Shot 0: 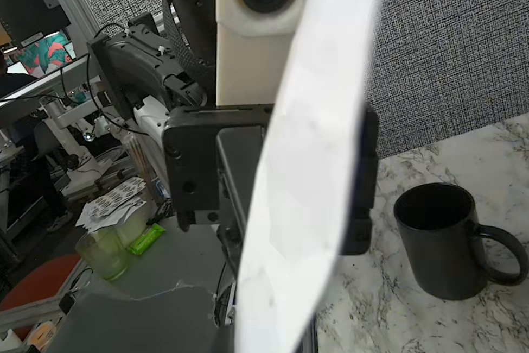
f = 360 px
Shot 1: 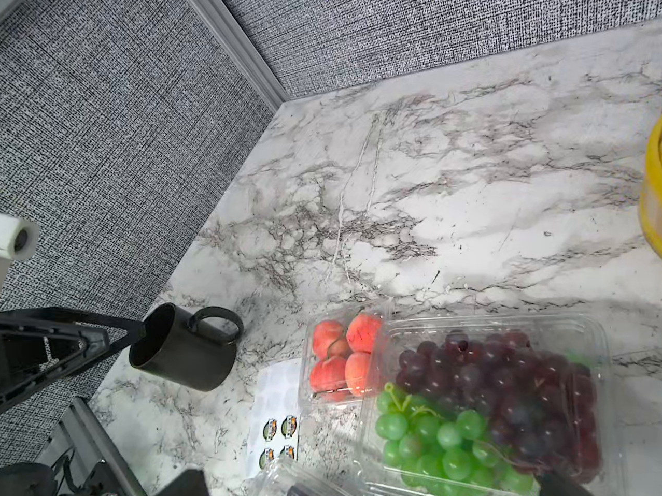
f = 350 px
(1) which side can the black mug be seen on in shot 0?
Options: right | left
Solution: right
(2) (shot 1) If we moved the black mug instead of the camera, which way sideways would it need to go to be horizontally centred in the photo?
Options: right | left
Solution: right
